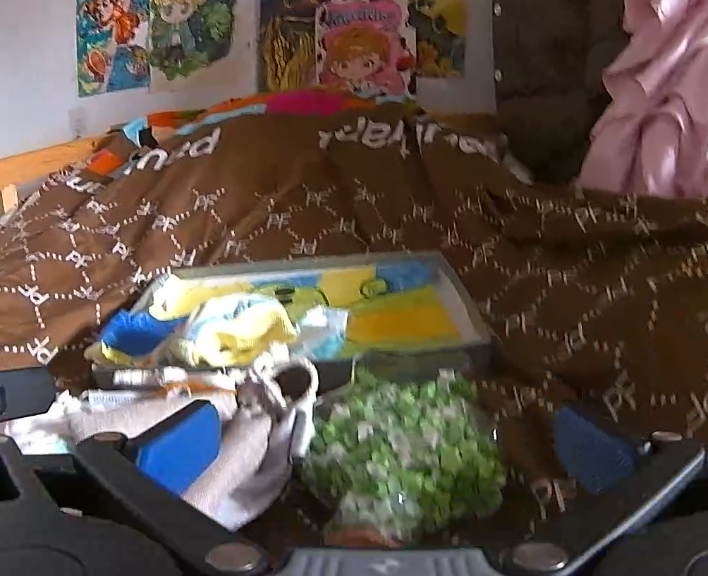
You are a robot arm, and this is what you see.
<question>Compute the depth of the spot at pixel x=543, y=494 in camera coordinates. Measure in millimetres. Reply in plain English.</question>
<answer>The distance between the lens and the spot at pixel x=543, y=494 is 278 millimeters.</answer>
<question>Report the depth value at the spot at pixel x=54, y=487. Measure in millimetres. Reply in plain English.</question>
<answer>Along the camera's viewing axis, the spot at pixel x=54, y=487 is 76 millimeters out.</answer>
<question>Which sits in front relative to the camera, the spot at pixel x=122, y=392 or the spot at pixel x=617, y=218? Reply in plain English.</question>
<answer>Between the spot at pixel x=122, y=392 and the spot at pixel x=617, y=218, the lens is nearest to the spot at pixel x=122, y=392.</answer>
